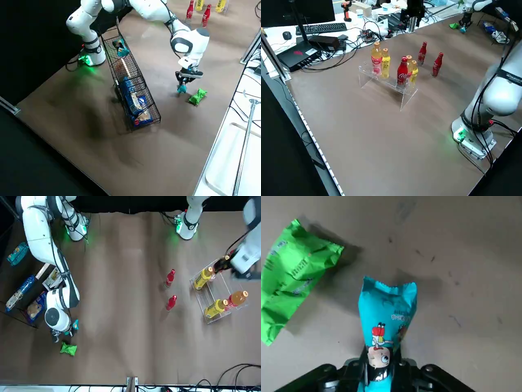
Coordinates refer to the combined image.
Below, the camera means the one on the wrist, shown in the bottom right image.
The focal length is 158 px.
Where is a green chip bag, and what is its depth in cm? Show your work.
Position in the image: (293, 277)
Edge pixels: (264, 263), (306, 297)
Apparent size = sqrt((306 - 264)**2 + (297 - 263)**2) = 54 px
Real size ~ 4.9 cm
Depth = focal length * real size / apparent size = 158 * 4.9 / 54 = 14.3 cm
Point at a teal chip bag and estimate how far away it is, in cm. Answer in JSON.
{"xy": [386, 319], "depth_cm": 11.7}
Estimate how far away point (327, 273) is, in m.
0.18
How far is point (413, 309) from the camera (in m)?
0.13
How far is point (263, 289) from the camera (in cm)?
13.1
